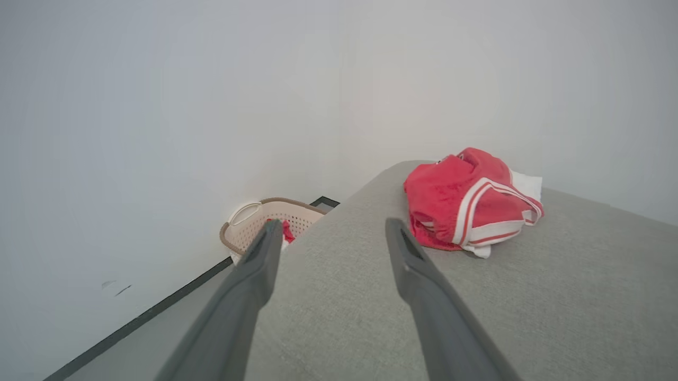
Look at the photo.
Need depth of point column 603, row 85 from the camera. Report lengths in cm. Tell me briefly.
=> The z-distance from the camera to point column 603, row 85 is 44.2 cm.
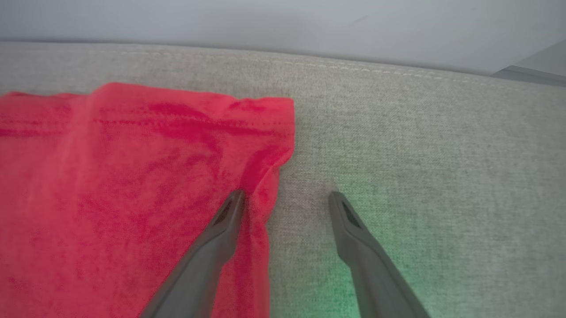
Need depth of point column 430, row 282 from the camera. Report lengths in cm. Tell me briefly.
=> The z-distance from the camera to point column 430, row 282 is 11.9 cm.
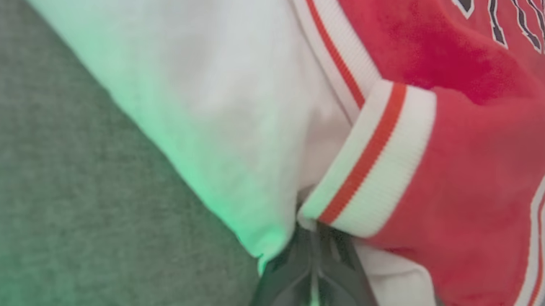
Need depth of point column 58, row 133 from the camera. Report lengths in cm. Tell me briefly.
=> The z-distance from the camera to point column 58, row 133 is 6.2 cm.
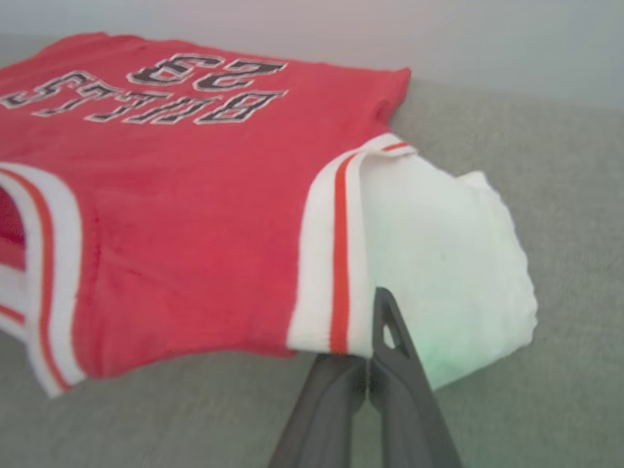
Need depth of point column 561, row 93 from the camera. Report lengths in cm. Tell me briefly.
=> The z-distance from the camera to point column 561, row 93 is 36.3 cm.
